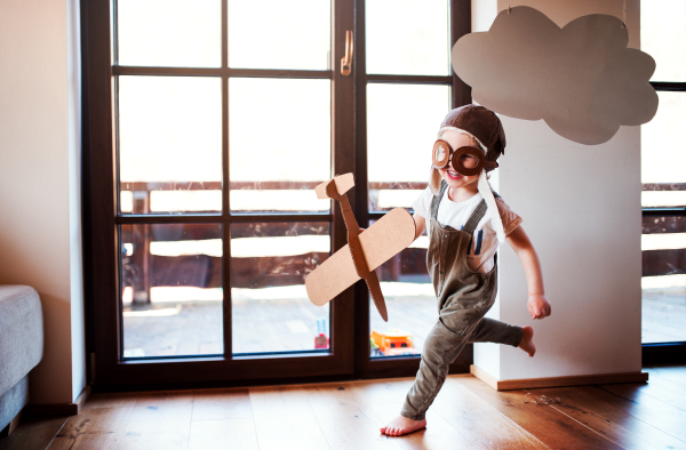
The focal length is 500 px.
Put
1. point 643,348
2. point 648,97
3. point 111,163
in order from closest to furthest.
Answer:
point 648,97 < point 111,163 < point 643,348

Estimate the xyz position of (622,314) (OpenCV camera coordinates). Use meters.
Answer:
(0.98, 0.31, 1.76)

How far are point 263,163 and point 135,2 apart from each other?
67cm

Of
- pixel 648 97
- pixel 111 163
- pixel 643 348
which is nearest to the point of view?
pixel 648 97

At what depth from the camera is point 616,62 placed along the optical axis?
4.38 ft

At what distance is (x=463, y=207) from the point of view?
136 centimetres

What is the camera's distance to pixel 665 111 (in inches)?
79.7

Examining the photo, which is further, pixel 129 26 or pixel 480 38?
pixel 129 26

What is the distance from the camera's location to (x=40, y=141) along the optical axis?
4.83ft

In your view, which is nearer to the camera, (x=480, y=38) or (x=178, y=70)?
(x=480, y=38)

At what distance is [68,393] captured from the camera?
1499 mm

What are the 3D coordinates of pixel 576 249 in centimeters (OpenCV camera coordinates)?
(80, 8, 173)

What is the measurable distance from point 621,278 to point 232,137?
1433 millimetres

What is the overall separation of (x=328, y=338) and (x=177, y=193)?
73cm

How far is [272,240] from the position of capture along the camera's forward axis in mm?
1759

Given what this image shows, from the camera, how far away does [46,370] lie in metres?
1.50

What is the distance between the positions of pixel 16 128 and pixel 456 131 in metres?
1.26

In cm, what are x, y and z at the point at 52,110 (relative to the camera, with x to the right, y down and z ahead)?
(-85, -34, 148)

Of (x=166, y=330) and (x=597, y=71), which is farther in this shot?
(x=166, y=330)

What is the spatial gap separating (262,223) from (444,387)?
84 centimetres

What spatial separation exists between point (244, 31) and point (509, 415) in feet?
4.90

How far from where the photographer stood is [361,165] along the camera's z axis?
1.78m

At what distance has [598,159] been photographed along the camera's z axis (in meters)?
1.73
